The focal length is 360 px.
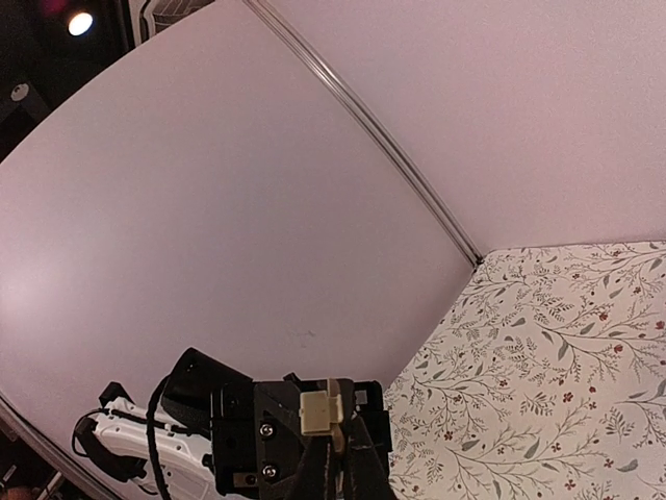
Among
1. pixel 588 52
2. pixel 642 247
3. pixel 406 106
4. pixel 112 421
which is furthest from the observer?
pixel 406 106

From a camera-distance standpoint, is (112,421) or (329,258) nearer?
(112,421)

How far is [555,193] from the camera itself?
58.9cm

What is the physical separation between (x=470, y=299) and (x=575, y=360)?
34.1cm

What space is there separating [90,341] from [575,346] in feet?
2.81

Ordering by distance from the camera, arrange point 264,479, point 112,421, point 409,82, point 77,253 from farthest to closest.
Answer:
point 409,82
point 77,253
point 112,421
point 264,479

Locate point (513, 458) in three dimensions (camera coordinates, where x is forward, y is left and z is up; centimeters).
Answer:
(39.4, -25.1, -29.6)

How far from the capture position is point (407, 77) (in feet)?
2.15

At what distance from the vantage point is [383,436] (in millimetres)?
191

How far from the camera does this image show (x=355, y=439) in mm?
78

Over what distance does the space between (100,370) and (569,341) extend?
842 millimetres

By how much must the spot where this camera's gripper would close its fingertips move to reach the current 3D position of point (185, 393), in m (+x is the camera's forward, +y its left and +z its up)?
(0.139, 0.112, -0.055)

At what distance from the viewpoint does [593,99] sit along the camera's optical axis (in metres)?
0.41

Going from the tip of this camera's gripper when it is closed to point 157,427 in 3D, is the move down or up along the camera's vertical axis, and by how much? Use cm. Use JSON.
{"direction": "down", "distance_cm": 13.8}

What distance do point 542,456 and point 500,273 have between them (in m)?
0.47

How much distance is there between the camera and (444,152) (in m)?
0.74

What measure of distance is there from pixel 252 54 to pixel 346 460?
840mm

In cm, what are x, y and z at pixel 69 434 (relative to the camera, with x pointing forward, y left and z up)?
(50.9, 53.7, -37.8)

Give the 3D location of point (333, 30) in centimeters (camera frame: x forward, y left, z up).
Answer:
(67.9, 0.3, 47.4)

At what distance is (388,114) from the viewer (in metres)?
0.77

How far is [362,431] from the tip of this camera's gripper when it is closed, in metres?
0.01

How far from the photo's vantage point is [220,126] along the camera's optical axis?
2.255 feet

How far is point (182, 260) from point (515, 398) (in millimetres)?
638

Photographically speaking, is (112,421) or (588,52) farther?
(588,52)

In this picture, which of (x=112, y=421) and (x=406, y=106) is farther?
(x=406, y=106)

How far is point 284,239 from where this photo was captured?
2.393 ft

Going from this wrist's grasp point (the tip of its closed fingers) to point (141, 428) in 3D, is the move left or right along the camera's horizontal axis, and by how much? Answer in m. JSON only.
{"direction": "left", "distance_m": 0.216}
